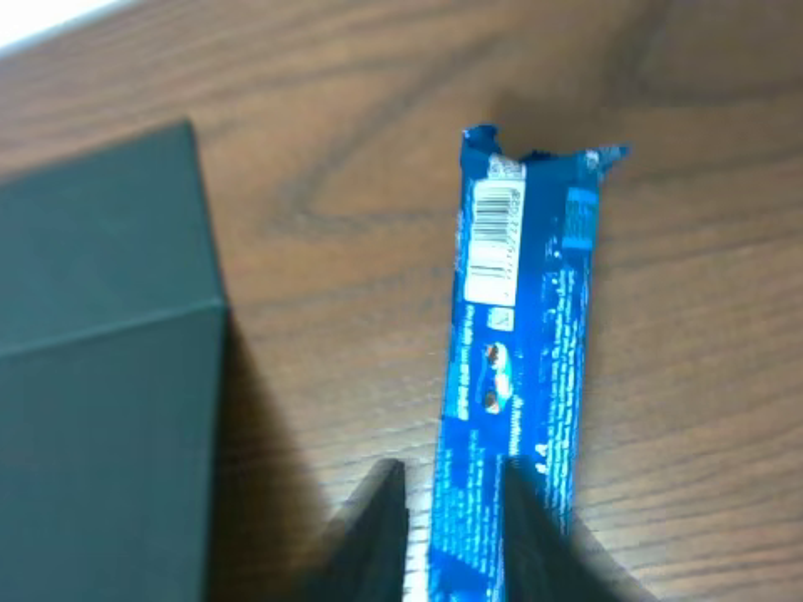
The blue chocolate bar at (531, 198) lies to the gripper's right.
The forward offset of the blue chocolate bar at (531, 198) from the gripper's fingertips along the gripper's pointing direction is 8 centimetres.
